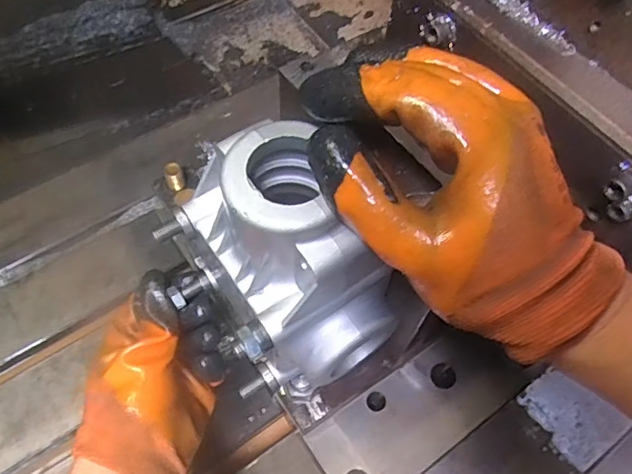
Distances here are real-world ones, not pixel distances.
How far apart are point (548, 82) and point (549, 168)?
195mm

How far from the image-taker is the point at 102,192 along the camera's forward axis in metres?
0.611

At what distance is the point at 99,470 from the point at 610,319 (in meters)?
0.287

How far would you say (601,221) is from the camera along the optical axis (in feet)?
1.246

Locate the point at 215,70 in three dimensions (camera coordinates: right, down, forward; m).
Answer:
(-0.292, -0.484, 1.510)

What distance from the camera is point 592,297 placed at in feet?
0.680

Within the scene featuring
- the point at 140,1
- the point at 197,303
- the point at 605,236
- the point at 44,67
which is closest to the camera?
the point at 197,303

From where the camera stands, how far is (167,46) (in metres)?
1.323

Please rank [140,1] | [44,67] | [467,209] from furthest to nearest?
1. [140,1]
2. [44,67]
3. [467,209]

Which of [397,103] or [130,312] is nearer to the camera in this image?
[397,103]

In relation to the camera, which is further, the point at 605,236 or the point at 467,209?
the point at 605,236

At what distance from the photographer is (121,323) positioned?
366 mm

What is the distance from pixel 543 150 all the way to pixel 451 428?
0.828 ft

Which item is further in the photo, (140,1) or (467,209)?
(140,1)

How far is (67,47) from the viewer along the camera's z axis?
1.293m

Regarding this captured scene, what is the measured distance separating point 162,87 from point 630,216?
45.82 inches

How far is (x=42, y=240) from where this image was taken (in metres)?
0.586

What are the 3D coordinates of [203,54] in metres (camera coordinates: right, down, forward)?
(-0.327, -0.533, 1.514)

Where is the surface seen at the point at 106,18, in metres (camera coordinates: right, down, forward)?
(-0.524, -0.548, 1.299)

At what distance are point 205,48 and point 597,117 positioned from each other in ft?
4.488

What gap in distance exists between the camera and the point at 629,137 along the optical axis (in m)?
0.339

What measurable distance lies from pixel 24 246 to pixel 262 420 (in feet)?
1.096

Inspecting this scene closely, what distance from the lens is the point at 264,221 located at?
22.5 centimetres
